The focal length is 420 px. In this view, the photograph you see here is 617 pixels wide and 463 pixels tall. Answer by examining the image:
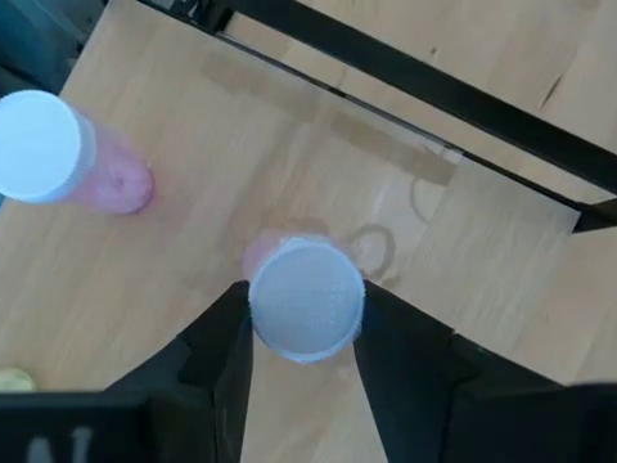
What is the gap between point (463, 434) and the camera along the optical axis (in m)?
0.061

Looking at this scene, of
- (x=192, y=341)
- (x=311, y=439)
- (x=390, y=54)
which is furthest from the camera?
(x=311, y=439)

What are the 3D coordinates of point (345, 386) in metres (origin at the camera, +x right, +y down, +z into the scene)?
(0.013, 0.055, 0.149)

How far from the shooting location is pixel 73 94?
0.150 meters

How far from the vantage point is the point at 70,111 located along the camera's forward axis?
0.090 metres

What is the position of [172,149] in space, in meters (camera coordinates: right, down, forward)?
(-0.051, -0.031, 0.151)

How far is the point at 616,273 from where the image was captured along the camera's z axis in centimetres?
30.4

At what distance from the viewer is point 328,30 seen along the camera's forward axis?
119 millimetres

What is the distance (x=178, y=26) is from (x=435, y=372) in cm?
15.0

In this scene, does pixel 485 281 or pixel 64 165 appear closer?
pixel 64 165

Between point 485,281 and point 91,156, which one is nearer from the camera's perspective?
point 91,156

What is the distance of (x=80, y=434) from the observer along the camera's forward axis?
33 millimetres

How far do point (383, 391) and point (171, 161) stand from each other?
0.109 metres

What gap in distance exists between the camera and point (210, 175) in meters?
0.151

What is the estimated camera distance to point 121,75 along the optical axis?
15.1 centimetres

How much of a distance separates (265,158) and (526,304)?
0.349ft
